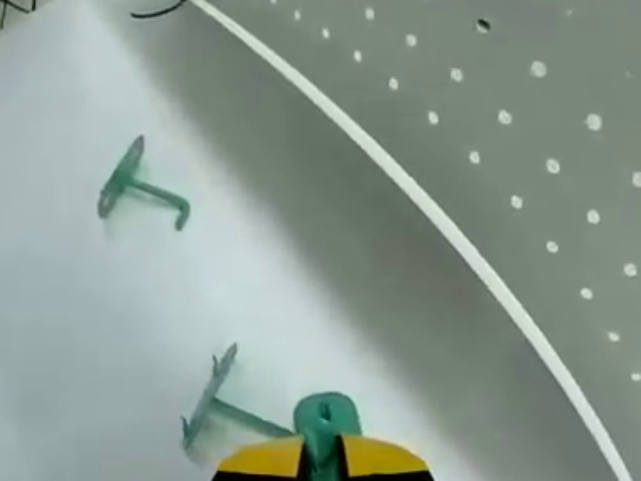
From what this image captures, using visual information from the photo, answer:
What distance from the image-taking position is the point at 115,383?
121 millimetres

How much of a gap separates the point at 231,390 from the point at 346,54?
169mm

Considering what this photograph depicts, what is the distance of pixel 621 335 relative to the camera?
10.8cm

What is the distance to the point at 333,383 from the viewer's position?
13.6cm

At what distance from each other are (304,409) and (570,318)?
0.13 m

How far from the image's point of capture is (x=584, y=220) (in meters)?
0.11

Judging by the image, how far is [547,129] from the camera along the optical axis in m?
0.10

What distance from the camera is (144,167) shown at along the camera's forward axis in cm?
17.2

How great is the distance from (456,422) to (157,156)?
200 millimetres

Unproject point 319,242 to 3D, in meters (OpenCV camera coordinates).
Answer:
(0.000, 0.001, 0.166)

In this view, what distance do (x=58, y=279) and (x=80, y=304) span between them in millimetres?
20

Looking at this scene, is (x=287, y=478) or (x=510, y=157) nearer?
(x=287, y=478)

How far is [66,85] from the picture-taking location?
198 mm

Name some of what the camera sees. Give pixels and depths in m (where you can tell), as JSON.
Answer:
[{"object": "green hook", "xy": [323, 432], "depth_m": 0.118}, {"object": "pegboard", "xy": [587, 107], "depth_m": 0.087}, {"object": "white table", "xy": [12, 341]}]

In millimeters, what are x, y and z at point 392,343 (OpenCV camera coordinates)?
(31, 44, 148)

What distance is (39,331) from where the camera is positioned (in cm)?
12.3

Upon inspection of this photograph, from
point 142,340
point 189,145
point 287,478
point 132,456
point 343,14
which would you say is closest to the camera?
point 287,478

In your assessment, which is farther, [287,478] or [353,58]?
[353,58]
